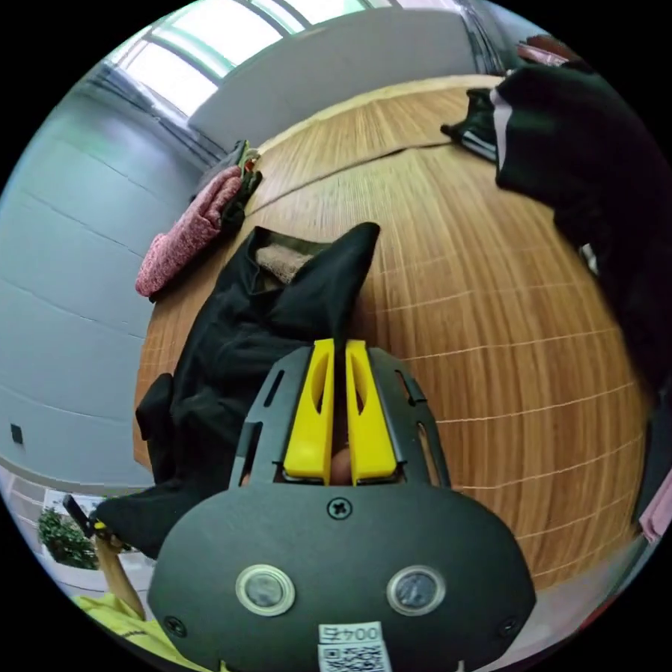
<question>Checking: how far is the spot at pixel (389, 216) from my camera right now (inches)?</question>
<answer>10.6</answer>
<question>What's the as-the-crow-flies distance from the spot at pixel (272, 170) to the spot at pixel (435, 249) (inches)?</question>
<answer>26.4</answer>
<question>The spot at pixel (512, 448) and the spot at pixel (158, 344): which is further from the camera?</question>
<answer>spot at pixel (158, 344)</answer>
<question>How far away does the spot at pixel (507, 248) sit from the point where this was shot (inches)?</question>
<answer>7.0</answer>
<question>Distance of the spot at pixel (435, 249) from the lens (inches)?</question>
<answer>8.7</answer>
